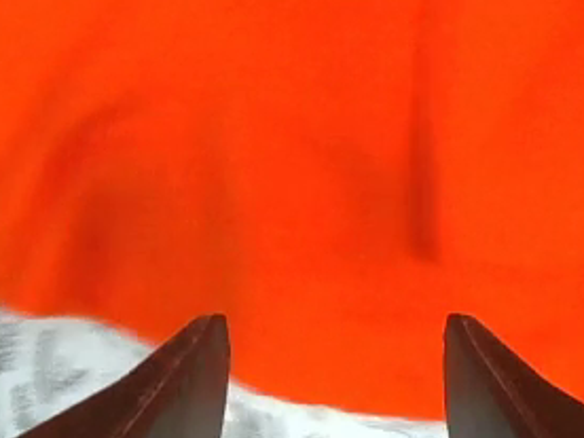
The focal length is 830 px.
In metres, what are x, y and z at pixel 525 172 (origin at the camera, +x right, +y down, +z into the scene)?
(0.068, -0.013, 0.238)

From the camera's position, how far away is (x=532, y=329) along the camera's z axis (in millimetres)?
249

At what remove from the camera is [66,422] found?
97mm

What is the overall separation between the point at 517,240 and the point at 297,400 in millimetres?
86

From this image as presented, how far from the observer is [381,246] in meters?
0.247

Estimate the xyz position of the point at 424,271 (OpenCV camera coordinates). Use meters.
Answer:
(0.040, 0.016, 0.248)

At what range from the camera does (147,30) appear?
9.25 inches

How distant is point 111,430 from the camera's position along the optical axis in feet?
0.303

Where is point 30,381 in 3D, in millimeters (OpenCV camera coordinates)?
(-83, 52, 270)

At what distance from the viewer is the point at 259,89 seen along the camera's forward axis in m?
0.238

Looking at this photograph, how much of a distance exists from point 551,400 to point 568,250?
0.500ft

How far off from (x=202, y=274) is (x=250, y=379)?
3.8 centimetres

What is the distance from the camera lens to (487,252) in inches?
9.62

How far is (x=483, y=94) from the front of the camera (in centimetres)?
23.3

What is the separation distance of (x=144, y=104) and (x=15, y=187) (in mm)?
46

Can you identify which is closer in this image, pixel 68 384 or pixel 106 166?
pixel 106 166

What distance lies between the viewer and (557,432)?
89mm

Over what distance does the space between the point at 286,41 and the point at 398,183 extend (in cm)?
5.2
